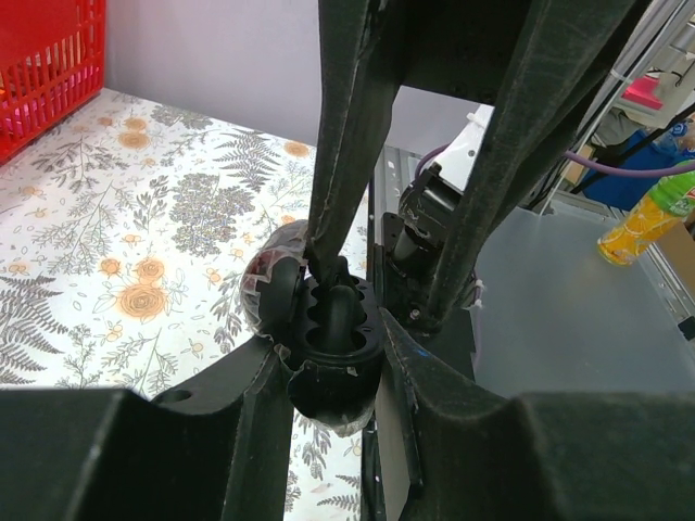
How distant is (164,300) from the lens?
1.423 ft

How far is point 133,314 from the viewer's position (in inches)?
16.26

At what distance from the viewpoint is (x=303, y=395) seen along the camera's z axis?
3.87 inches

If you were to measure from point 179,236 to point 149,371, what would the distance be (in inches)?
6.89

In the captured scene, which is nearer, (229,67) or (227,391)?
(227,391)

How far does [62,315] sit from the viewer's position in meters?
0.392

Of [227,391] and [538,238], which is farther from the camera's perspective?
[538,238]

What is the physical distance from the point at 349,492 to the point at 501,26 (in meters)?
0.355

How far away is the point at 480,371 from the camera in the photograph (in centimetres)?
48.9

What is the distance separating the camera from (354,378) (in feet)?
0.313

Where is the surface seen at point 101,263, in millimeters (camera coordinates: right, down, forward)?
(-248, -1, 441)

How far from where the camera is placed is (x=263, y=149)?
662 millimetres

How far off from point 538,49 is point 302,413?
93mm

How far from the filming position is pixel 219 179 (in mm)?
586

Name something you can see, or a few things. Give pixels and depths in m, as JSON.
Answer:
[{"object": "open black charging case", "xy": [325, 408], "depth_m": 0.099}]

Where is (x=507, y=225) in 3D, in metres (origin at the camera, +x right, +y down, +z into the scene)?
(0.284, -0.066, 0.716)

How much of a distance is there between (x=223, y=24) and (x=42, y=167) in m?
0.321

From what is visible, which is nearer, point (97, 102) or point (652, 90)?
point (97, 102)
